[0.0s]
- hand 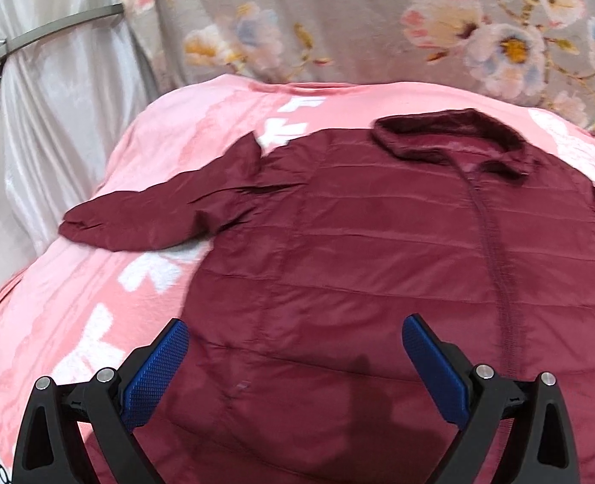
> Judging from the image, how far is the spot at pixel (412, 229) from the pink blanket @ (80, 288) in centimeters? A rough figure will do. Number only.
38
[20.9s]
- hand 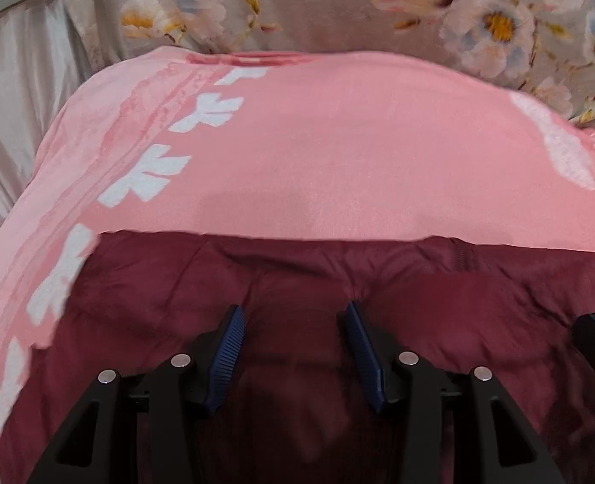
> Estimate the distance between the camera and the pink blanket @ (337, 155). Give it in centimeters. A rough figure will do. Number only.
25
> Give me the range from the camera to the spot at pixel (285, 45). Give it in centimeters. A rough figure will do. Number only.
42
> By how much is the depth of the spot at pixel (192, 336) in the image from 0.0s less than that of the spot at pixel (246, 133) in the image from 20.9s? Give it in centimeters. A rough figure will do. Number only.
12
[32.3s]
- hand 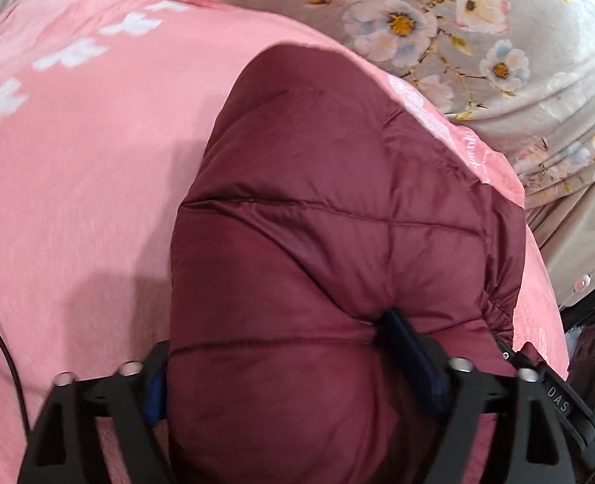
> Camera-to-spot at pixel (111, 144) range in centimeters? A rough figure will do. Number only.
15
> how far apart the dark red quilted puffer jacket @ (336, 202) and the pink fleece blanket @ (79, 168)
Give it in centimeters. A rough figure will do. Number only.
17
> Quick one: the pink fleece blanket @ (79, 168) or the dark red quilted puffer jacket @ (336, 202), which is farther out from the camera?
pink fleece blanket
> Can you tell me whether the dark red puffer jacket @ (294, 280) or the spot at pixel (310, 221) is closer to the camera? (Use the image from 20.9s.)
dark red puffer jacket @ (294, 280)
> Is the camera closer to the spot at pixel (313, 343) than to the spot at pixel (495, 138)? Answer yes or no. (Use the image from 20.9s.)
Yes.
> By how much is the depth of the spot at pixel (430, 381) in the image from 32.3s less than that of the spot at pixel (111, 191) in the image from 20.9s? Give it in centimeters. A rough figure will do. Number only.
18
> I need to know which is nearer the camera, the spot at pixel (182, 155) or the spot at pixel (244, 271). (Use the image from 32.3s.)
spot at pixel (244, 271)
